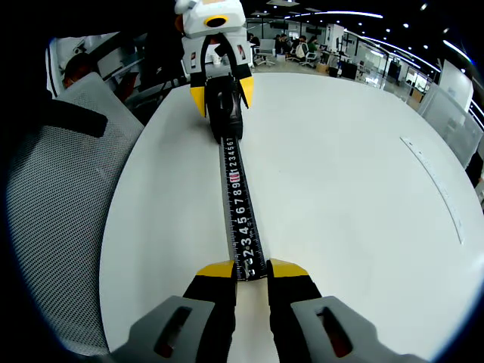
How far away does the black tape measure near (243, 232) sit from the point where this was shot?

13.2 centimeters

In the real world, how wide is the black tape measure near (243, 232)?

2.4 centimeters

